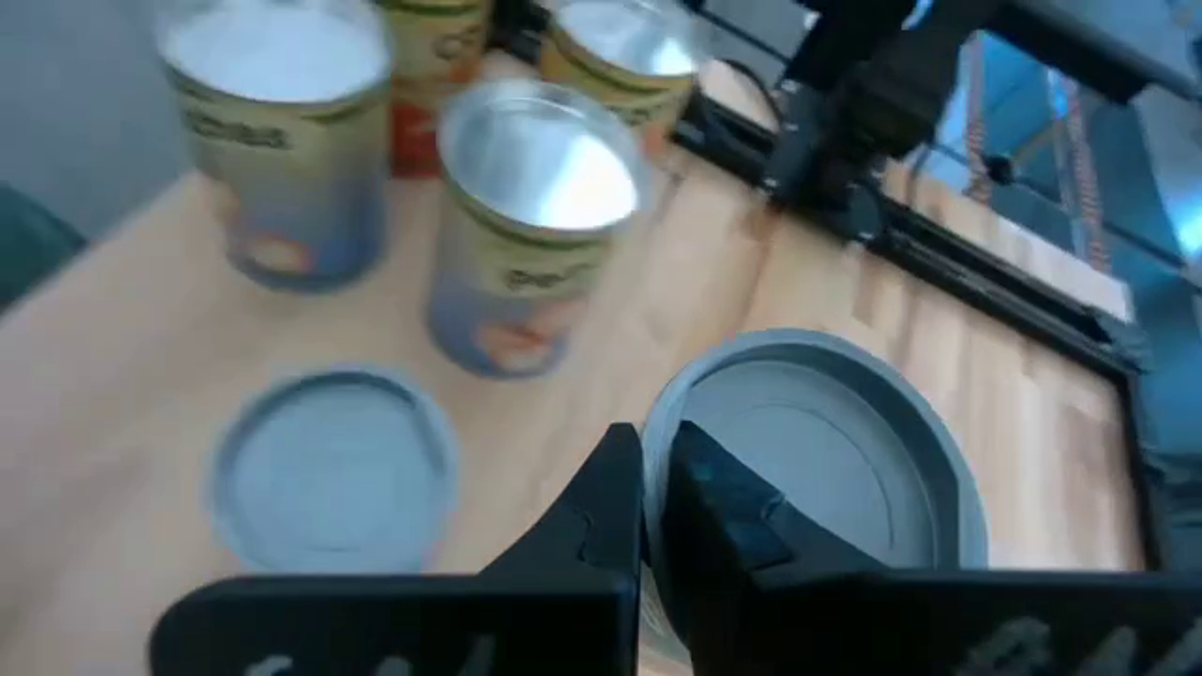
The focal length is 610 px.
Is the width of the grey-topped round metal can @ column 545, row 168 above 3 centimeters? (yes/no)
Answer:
yes
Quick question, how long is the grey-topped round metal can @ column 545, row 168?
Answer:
11.3 centimeters
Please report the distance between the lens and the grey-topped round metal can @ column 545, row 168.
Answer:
19.4 centimeters
